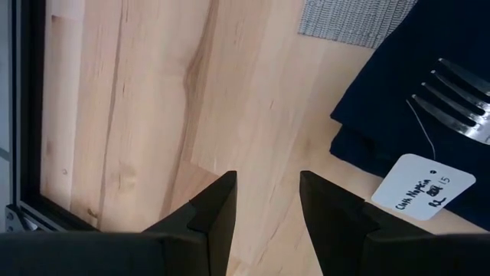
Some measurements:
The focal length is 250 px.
How big a vertical shift, in the gripper frame, aims the gripper at the white tag? Go 1.6 cm down.
How far must the arm move sideways so the gripper is aligned with the white tag? Close to 9.0 cm to the right.
How far left or right of the fingertips is the navy napkin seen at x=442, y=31? That's 8.6 cm to the right.
How far off is the fork from whoever took this picture? That's 13.4 cm.
